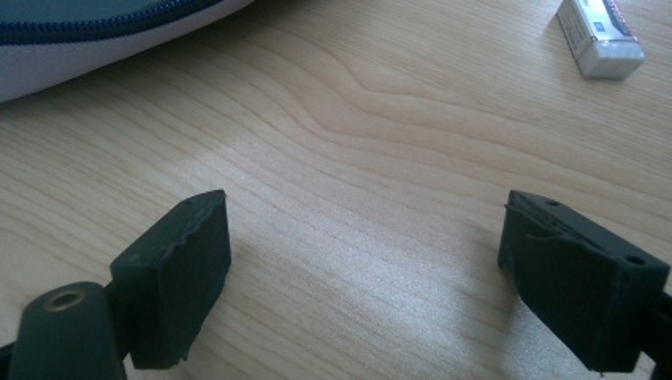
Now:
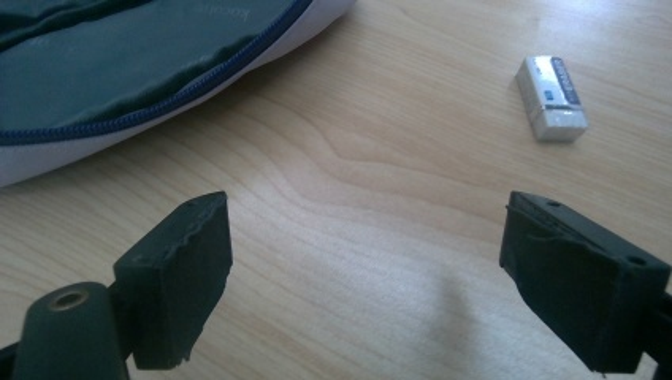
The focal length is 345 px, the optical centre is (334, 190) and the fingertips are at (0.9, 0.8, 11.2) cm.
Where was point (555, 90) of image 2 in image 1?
[606, 21]
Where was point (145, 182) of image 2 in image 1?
[144, 111]
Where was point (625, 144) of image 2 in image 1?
out of view
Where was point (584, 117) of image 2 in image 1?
[639, 49]
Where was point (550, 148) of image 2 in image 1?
[599, 85]
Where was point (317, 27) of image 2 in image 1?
out of view
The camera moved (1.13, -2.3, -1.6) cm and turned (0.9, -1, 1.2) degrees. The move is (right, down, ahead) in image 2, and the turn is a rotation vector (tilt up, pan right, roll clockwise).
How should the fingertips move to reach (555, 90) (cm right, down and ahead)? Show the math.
Match in image 1: (606, 21)
Lens distortion: small
Without the rotation = (606, 21) rotated by (-0.9, 1, -1.2) degrees = (610, 20)
Shift in y = 20 − 90 = -70 px
Pixels from centre = 20 − 190 = -170 px
Depth = (focal length × move down − pixels from centre × move ahead) / shift = (345 × (-2.3) − (-170) × (-1.6)) / (-70) = (-793.5 − 272) / (-70) = -1065.5 / (-70) = 15.2 cm
Right of the camera = (x − centre x) × depth / focal length = (555 − 334) × 15.2 / 345 = 9.7 cm
Down from the camera = (y − centre y) × depth / focal length = (90 − 190) × 15.2 / 345 = -4.4 cm
From the fingertips = (right, down, depth) − fingertips = (9.7, -4.4, 15.2) − (0.9, 0.8, 11.2) = (8.8, -5.2, 4.0) cm
Between the fingers? no
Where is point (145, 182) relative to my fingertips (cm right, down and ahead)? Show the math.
Match in image 1: (144, 111)
Lens distortion: small
Without the rotation = (144, 111) rotated by (-0.9, 1, -1.2) degrees = (151, 121)
Shift in y = 121 − 182 = -61 px
Pixels from centre = 121 − 190 = -69 px
Depth = (focal length × move down − pixels from centre × move ahead) / shift = (345 × (-2.3) − (-69) × (-1.6)) / (-61) = (-793.5 − 110.4) / (-61) = -903.9 / (-61) = 14.8 cm
Right of the camera = (x − centre x) × depth / focal length = (145 − 334) × 14.8 / 345 = -8.1 cm
Down from the camera = (y − centre y) × depth / focal length = (182 − 190) × 14.8 / 345 = -0.3 cm
From the fingertips = (right, down, depth) − fingertips = (-8.1, -0.3, 14.8) − (0.9, 0.8, 11.2) = (-9.0, -1.1, 3.6) cm
Between the fingers? no
